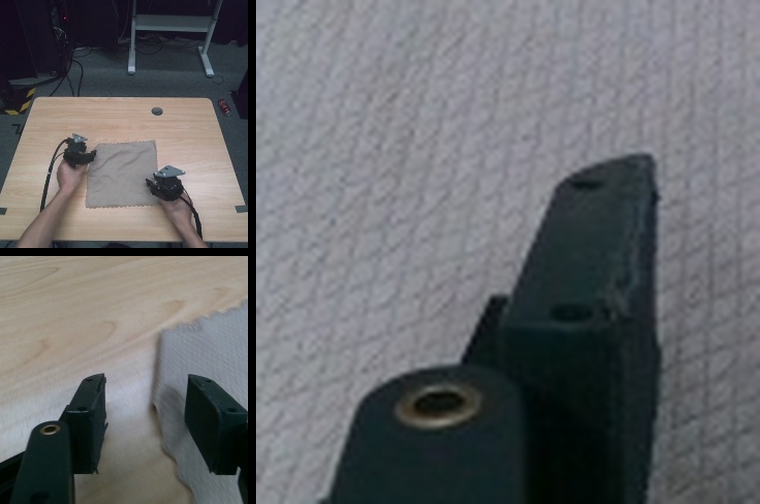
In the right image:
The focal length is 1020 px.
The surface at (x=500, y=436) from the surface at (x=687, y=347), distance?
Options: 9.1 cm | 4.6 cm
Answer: 4.6 cm
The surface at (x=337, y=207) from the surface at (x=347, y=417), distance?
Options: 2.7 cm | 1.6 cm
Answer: 2.7 cm
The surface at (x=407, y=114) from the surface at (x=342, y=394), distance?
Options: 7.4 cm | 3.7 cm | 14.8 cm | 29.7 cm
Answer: 3.7 cm
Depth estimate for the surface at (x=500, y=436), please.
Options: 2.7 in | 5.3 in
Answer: 2.7 in
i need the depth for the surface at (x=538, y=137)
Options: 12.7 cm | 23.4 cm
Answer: 12.7 cm
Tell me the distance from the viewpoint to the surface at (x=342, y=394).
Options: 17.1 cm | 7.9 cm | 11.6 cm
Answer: 11.6 cm
